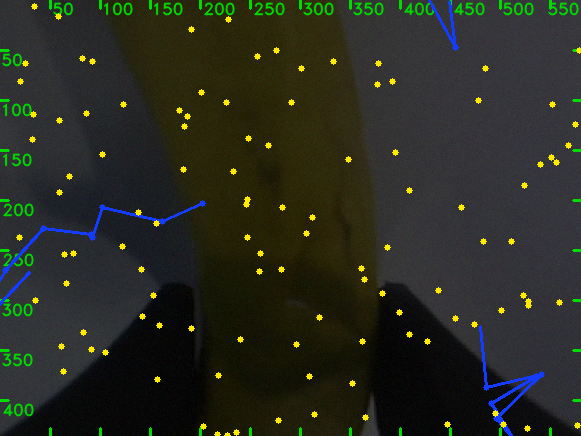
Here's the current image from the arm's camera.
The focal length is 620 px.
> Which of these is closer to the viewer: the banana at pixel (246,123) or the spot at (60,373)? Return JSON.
{"estimate": "banana at pixel (246,123)"}
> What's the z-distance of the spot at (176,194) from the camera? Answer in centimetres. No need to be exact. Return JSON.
{"estimate_cm": 12}
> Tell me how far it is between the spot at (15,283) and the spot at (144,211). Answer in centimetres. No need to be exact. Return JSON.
{"estimate_cm": 3}
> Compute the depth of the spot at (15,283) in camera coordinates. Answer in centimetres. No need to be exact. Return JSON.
{"estimate_cm": 13}
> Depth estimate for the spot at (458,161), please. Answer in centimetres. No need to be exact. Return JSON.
{"estimate_cm": 13}
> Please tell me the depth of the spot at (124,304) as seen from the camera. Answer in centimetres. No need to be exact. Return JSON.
{"estimate_cm": 13}
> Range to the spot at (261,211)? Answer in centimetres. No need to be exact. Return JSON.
{"estimate_cm": 9}
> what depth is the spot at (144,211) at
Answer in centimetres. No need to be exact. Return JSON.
{"estimate_cm": 12}
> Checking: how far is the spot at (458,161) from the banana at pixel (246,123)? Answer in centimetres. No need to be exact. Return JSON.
{"estimate_cm": 6}
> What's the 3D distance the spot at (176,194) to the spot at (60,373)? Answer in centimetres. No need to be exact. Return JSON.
{"estimate_cm": 5}
